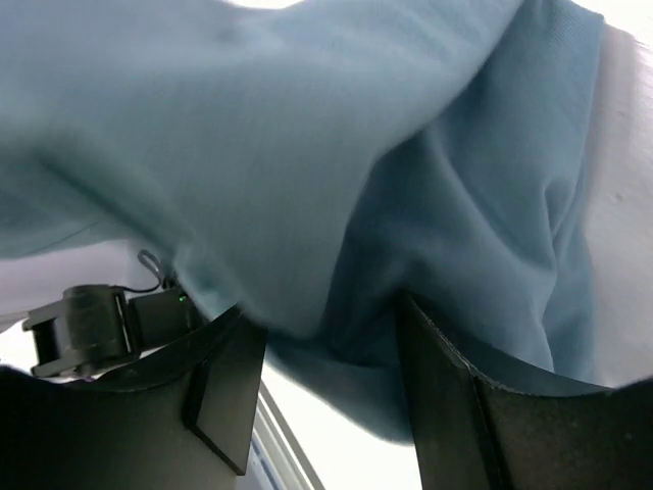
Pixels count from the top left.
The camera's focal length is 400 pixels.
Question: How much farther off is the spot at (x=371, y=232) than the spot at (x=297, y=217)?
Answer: approximately 2.0 cm

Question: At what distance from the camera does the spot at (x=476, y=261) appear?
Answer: approximately 12.1 cm

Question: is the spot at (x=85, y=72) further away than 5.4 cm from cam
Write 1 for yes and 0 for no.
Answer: 1

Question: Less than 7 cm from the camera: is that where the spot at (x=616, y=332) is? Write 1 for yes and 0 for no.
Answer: 0

